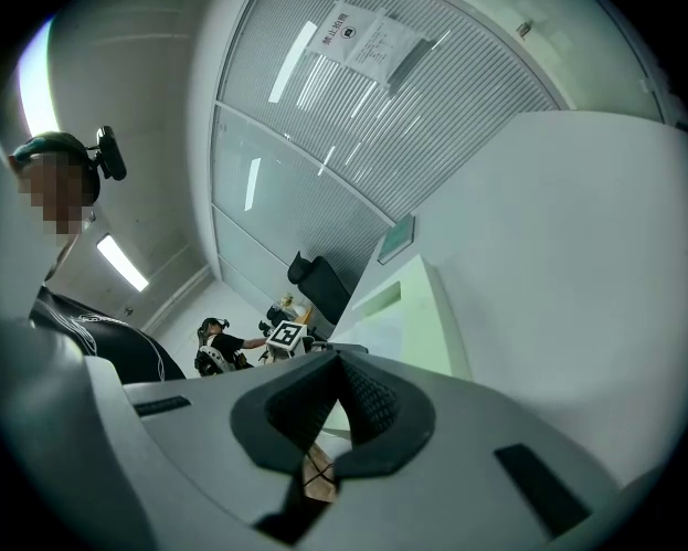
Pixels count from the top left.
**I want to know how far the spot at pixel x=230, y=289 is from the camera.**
~335.1 cm.

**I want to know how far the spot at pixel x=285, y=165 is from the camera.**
~97.9 cm.

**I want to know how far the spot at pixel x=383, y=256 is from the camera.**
~68.1 cm.

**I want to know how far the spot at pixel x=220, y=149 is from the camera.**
~105.4 cm.

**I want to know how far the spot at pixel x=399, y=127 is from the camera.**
~61.2 cm.

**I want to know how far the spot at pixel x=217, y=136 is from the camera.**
~96.3 cm.

